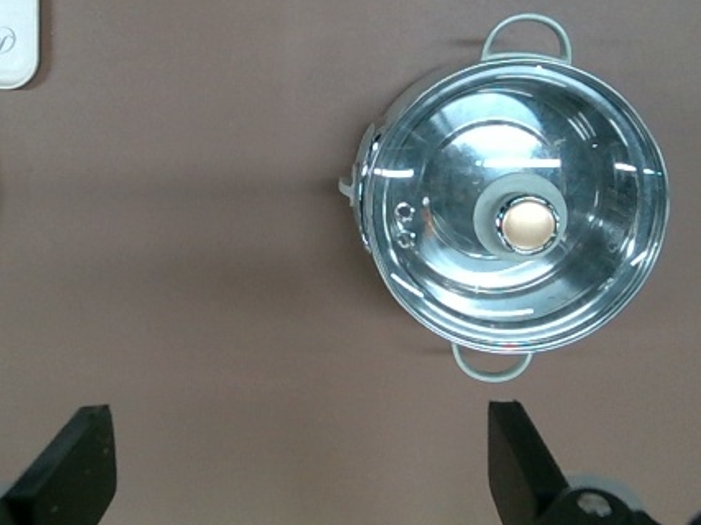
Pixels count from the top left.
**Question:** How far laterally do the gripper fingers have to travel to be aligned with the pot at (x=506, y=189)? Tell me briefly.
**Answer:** From here, 13.5 cm right.

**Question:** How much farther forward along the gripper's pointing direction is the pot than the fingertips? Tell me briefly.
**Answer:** The pot is 31.5 cm ahead.

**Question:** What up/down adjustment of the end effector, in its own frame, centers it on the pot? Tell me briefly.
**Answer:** 1.9 cm up in the tool frame.

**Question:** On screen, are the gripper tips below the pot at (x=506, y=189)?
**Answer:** Yes.

